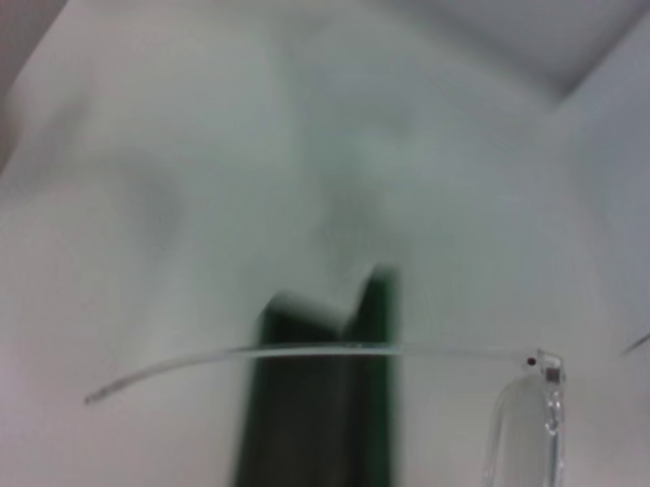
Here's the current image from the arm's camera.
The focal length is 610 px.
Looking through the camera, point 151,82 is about 18.7 inches away.
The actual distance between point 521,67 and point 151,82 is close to 19.3 inches.
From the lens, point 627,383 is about 21.7 inches away.
